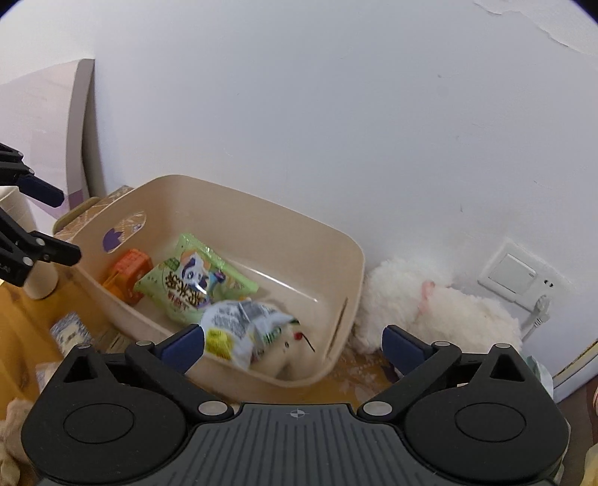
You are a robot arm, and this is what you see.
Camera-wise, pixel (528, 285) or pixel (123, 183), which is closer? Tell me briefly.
Pixel (528, 285), by the look of it.

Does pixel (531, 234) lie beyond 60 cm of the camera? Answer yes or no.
no

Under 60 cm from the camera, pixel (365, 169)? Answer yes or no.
yes

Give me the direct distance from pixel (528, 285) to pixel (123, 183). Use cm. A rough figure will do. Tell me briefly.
Best guess: 75 cm.

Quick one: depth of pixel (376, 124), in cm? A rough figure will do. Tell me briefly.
28 cm from the camera.

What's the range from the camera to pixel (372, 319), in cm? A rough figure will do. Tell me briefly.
Maybe 32 cm.

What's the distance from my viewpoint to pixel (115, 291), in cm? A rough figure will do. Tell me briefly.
It's roughly 26 cm from the lens.

